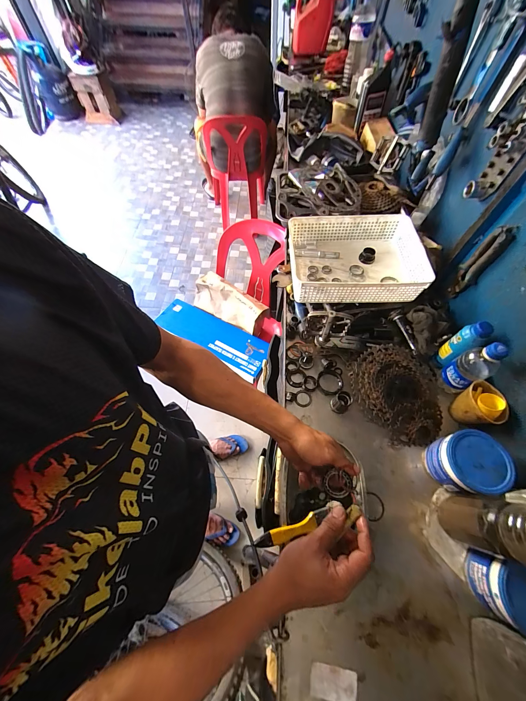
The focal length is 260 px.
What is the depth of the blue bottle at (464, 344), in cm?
57.2
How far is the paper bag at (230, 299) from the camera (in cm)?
111.1
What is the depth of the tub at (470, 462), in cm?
49.8
